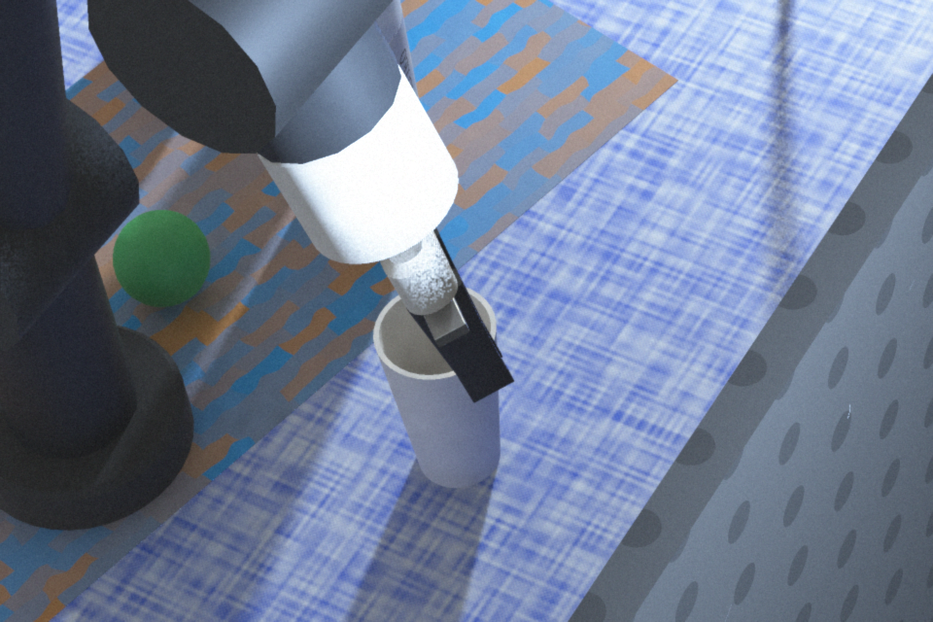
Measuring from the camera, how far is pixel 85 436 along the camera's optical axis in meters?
1.776

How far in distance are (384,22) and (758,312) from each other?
0.271 metres

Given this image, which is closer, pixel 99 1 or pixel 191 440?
pixel 99 1

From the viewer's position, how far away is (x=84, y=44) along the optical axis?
6.697ft

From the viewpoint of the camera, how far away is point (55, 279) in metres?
1.658

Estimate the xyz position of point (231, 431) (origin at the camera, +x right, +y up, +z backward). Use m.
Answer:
(-0.133, -0.068, -1.830)

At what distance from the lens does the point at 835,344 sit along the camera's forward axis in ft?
4.063

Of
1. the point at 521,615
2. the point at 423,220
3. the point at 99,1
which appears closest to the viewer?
the point at 99,1

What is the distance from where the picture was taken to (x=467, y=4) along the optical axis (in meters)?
2.023

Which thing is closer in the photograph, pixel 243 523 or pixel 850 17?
pixel 243 523

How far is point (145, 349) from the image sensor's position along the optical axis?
183.0 cm

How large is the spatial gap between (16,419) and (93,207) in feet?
0.541

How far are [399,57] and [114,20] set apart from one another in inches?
19.80

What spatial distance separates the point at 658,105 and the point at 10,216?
48.2cm

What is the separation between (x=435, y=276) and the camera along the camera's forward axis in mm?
1415

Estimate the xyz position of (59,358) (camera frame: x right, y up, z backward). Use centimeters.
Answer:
(-21.7, -2.5, -172.3)

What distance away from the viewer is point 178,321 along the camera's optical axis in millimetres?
1887
